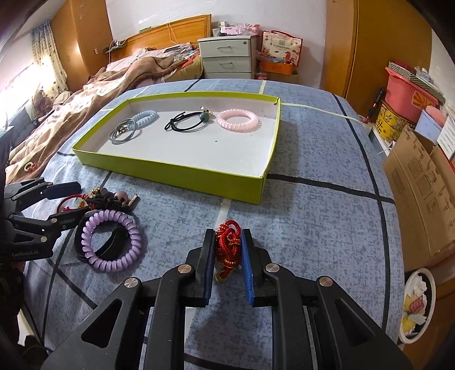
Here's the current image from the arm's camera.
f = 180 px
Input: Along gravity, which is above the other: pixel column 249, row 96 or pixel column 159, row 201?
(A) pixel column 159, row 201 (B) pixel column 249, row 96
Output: B
